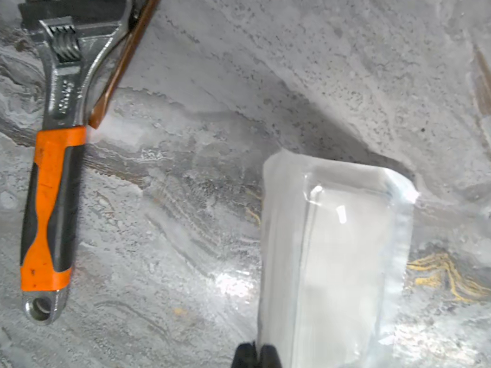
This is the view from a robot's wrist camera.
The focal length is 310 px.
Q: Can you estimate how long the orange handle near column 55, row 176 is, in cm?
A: 9.1
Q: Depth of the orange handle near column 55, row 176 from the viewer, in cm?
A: 16.4
